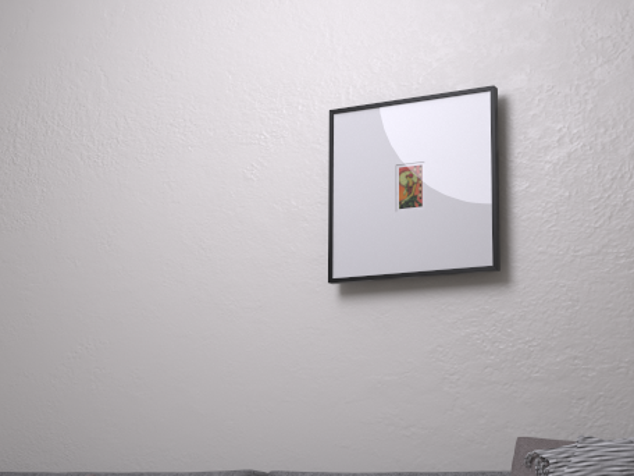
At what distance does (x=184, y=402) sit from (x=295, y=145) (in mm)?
957

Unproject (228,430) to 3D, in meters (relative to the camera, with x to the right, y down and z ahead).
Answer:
(-0.30, 0.65, 4.12)

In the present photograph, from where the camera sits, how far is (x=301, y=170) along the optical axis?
164 inches

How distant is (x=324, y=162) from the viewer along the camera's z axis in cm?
412

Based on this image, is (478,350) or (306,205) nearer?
(478,350)

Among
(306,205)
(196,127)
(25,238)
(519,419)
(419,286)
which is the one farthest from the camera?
(25,238)

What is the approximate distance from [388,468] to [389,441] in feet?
0.27

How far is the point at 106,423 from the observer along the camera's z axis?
14.3ft

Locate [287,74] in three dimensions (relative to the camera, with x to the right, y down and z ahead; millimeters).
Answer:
(-102, -558, 4255)

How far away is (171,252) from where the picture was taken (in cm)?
436

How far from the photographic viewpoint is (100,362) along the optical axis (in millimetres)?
4423

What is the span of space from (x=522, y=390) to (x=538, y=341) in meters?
0.15

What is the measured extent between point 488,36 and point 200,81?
3.57 ft

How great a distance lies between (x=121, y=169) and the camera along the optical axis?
178 inches

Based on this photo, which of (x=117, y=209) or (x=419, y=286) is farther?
(x=117, y=209)

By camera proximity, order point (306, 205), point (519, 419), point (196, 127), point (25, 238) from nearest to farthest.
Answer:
1. point (519, 419)
2. point (306, 205)
3. point (196, 127)
4. point (25, 238)

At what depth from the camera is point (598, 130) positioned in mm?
3680

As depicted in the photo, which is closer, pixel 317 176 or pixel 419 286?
pixel 419 286

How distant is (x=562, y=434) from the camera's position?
3.57m

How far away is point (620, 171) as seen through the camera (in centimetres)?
362

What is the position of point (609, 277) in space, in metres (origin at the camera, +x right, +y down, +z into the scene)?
(0.86, 0.12, 3.58)

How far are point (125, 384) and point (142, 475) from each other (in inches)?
21.6

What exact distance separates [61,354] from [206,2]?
1377 millimetres
